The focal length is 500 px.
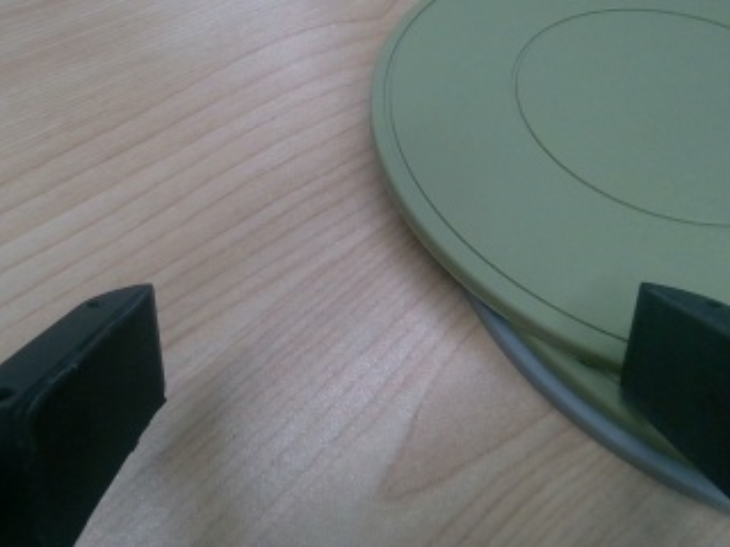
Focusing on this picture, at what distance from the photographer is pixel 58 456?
5.8 centimetres

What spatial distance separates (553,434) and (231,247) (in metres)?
0.088

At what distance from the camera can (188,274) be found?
0.405 feet

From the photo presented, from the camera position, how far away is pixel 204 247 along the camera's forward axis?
128mm

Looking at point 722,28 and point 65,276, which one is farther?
point 722,28

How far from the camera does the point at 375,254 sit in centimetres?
12.8

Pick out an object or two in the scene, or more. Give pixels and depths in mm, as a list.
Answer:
- top plate (630, 137): 119 mm

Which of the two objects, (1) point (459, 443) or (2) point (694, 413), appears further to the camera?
(1) point (459, 443)

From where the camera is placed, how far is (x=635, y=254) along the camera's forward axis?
10.2cm

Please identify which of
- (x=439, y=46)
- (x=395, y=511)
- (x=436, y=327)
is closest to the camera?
(x=395, y=511)

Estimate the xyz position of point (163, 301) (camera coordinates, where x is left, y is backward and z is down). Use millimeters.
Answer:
(50, -119, 7)

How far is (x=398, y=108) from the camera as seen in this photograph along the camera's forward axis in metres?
0.124

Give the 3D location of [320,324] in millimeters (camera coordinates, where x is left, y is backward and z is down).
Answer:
(11, -118, 12)

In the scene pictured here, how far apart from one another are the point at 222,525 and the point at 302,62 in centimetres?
14.0

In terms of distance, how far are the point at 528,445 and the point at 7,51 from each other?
0.679 feet

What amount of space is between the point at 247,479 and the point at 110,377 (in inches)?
1.69

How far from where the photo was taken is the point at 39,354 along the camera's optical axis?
2.44 inches

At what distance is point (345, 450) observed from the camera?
0.339 feet
